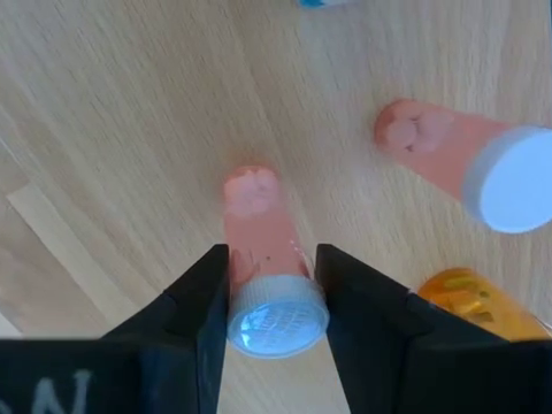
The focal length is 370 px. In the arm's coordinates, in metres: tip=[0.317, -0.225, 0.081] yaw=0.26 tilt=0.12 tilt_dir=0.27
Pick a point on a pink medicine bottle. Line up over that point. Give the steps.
Pink medicine bottle: pixel (262, 231)
Spot straight below the gripper: (268, 268)
Offset right in the picture ≈ -0.002 m
Offset up in the picture ≈ 0.010 m
Picture right, in the arm's axes = (cos(yaw), sin(yaw)) = (cos(0.26), sin(0.26)) = (0.966, 0.257)
Picture up, in the arm's axes = (-sin(yaw), cos(yaw)) = (-0.257, 0.966)
Move = offset right * picture right + offset up * picture up = -0.002 * (0.966, 0.257) + 0.010 * (-0.257, 0.966) = (-0.005, 0.009) m
Target = tip + move = (0.317, -0.225) + (-0.005, 0.009) = (0.312, -0.216) m
Distance to move = sqrt((-0.005)^2 + 0.009^2) = 0.010 m
Lined up to begin with (within 0.02 m)? 0.010 < 0.02, so yes
